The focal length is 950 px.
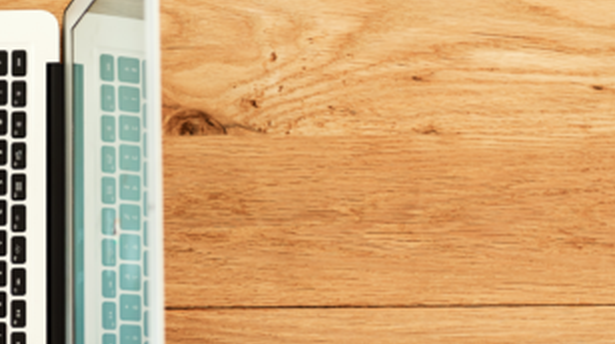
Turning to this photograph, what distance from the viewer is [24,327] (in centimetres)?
78

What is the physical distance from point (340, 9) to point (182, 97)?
166 mm

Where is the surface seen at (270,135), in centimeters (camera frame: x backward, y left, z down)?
(-87, 3, -3)

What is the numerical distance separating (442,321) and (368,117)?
0.19m

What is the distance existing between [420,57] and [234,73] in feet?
0.56

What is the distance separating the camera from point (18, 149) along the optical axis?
804 mm

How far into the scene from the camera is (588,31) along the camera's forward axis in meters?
0.92

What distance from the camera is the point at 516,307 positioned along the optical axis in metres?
0.88

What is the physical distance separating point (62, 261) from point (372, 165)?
11.5 inches

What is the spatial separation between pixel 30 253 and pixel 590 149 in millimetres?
511

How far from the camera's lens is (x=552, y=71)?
0.91m

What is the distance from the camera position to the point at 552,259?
889 mm

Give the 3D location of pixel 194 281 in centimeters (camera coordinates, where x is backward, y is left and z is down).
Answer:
(-85, 10, 10)

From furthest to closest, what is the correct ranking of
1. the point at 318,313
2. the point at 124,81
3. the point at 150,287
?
1. the point at 318,313
2. the point at 124,81
3. the point at 150,287

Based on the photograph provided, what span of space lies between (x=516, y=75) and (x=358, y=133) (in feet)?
0.51

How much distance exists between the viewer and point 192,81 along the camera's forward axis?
867 mm

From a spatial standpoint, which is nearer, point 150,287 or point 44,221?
point 150,287

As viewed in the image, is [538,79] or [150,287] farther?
[538,79]

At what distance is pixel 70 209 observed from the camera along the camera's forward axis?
802mm

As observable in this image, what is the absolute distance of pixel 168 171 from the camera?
85cm

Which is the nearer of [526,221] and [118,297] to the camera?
[118,297]

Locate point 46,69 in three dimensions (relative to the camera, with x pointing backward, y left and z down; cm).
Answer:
(-82, 23, -9)

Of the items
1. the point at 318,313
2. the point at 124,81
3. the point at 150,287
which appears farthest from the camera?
the point at 318,313
